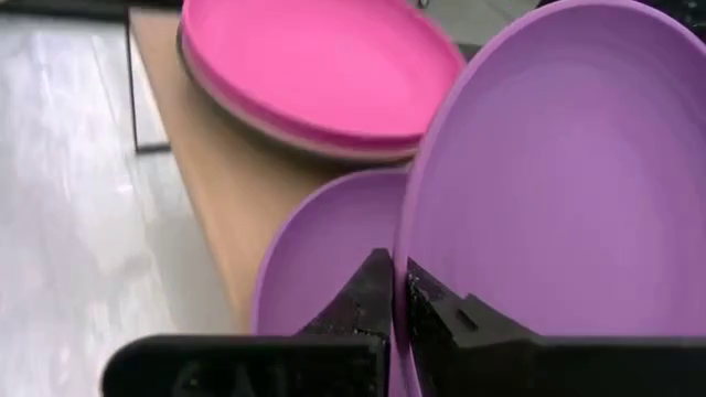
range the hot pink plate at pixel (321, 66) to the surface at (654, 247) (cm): 21
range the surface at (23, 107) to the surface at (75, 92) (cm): 5
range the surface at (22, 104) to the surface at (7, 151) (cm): 6
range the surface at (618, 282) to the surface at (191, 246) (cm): 31
